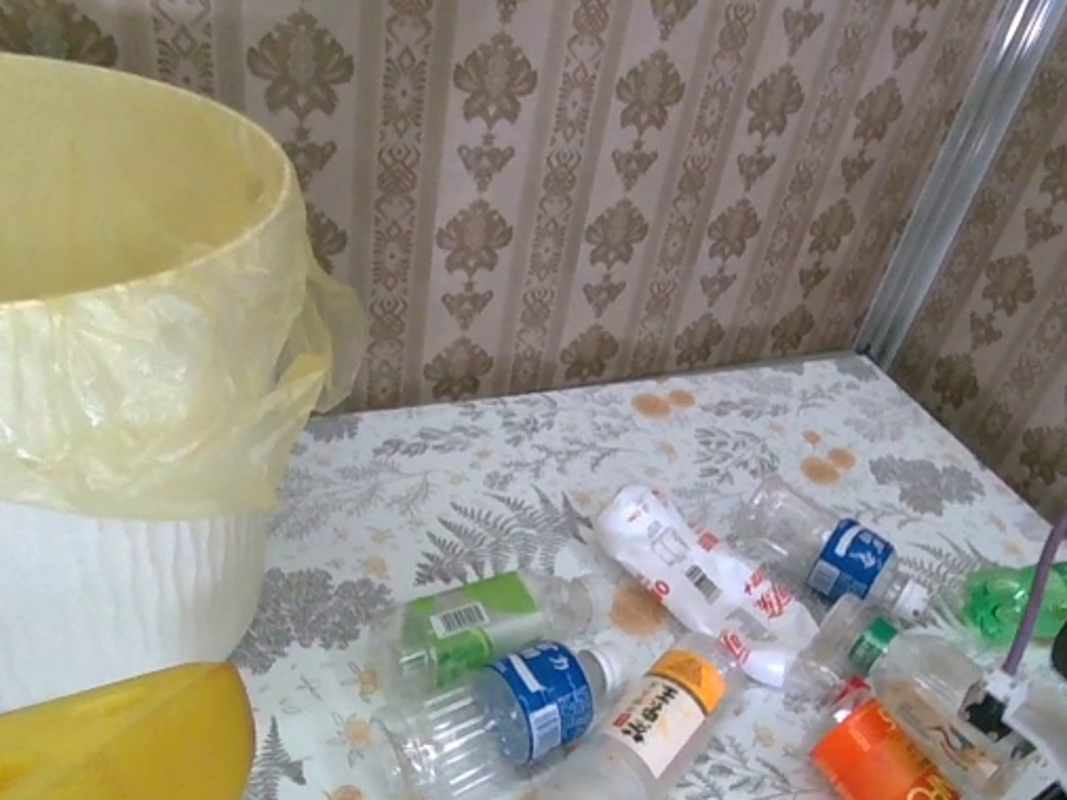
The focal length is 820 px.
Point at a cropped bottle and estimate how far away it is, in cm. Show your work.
Location: (608, 788)
Edges: (611, 715), (678, 779)
Apparent span = √((678 − 611)² + (779 − 715)²) = 93 px
Real span ≈ 5.3 cm
Depth = focal length × real span / apparent span = 820 × 5.3 / 93 = 46.7 cm
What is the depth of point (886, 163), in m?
0.90
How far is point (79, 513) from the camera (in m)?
0.33
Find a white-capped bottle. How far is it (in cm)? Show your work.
Location: (450, 750)
Edges: (385, 776), (618, 678)
Apparent span = √((618 − 385)² + (776 − 678)²) = 253 px
Real span ≈ 14.9 cm
Depth = focal length × real span / apparent span = 820 × 14.9 / 253 = 48.3 cm
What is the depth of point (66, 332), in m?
0.29
